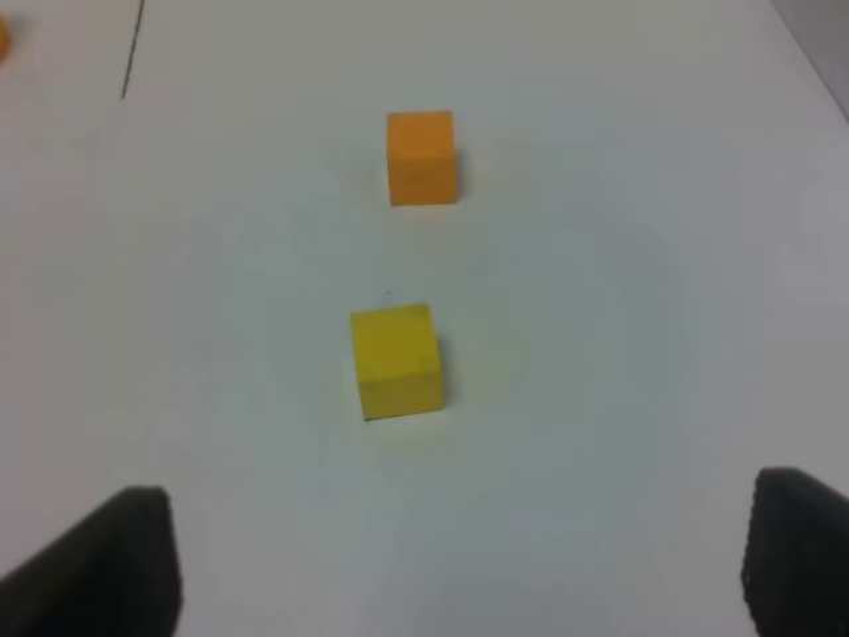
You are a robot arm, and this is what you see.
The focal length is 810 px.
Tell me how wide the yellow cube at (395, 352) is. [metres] 0.040 m
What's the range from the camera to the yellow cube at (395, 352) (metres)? 0.385 m
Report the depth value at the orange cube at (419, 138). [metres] 0.476 m
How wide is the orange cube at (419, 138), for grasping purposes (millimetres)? 39 mm
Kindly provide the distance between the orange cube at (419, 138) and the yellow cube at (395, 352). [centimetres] 15.3 cm
